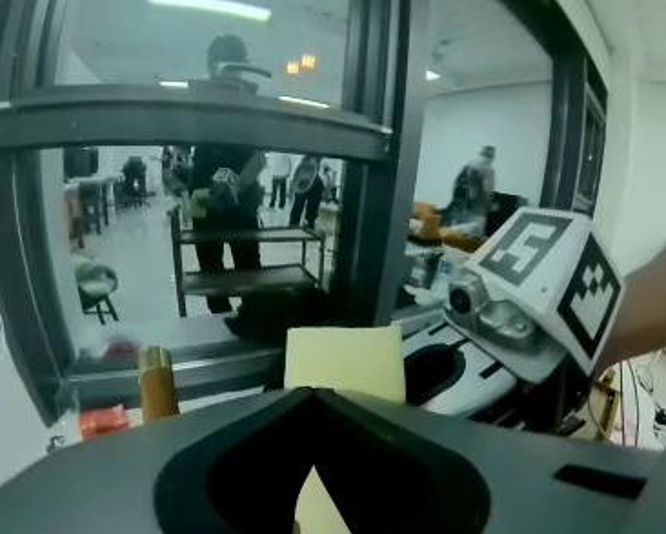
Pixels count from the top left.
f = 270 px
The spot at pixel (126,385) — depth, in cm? 55.1 centimeters
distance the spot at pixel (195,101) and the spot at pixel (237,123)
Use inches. 3.5 inches
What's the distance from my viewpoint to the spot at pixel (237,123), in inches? 18.4 inches
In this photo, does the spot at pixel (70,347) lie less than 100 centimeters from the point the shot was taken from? yes
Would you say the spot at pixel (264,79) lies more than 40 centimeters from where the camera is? yes
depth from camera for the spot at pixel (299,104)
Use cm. 51.8 centimeters
